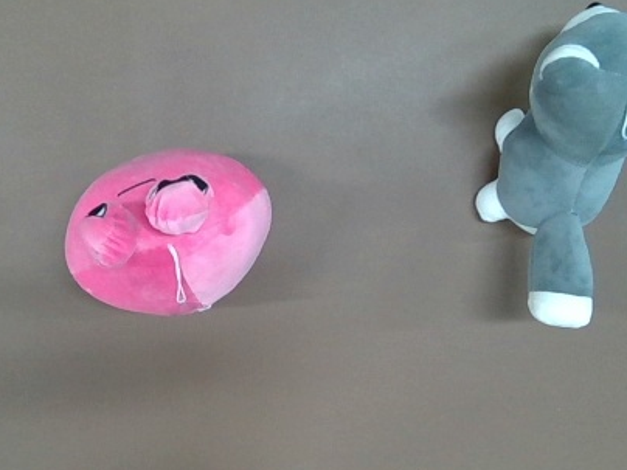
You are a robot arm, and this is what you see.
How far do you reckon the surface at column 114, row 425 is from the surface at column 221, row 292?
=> It comes to 23.9 centimetres.
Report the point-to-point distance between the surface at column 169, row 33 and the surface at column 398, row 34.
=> Around 22.4 centimetres.
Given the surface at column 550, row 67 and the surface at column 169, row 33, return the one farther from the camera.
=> The surface at column 169, row 33 is farther.
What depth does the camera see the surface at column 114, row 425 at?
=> I'd say 63.8 centimetres.
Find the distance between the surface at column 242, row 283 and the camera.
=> I'd estimate 62.7 centimetres.
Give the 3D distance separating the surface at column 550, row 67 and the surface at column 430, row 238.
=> roughly 21.1 centimetres
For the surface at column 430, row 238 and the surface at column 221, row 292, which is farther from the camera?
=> The surface at column 430, row 238, it's more distant.
